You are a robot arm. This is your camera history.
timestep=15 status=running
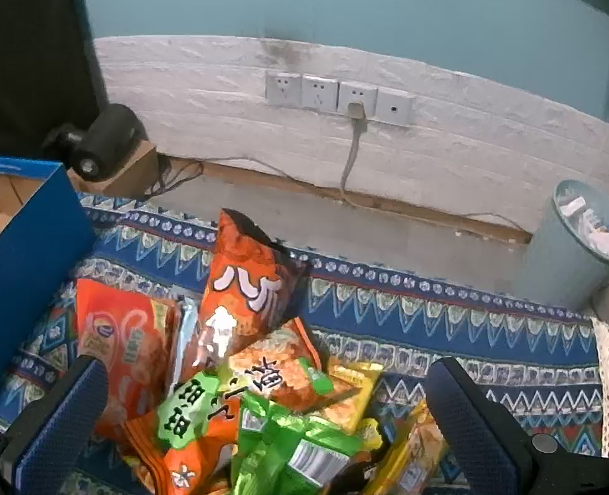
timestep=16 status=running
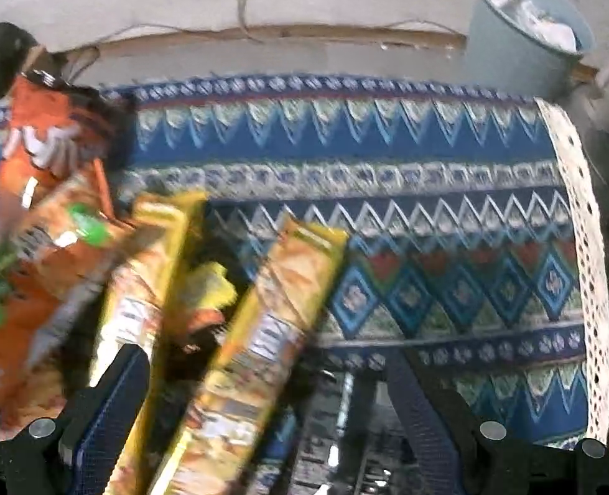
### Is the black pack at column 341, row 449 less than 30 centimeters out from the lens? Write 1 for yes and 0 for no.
1

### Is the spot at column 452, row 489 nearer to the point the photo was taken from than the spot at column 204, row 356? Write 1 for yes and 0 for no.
1

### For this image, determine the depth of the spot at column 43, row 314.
18.3 centimeters

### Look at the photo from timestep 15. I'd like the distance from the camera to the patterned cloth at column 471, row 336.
35.6 centimeters

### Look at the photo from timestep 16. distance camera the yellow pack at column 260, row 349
20.4 centimeters

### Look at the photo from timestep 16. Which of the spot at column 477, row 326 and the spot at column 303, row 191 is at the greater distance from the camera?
the spot at column 303, row 191

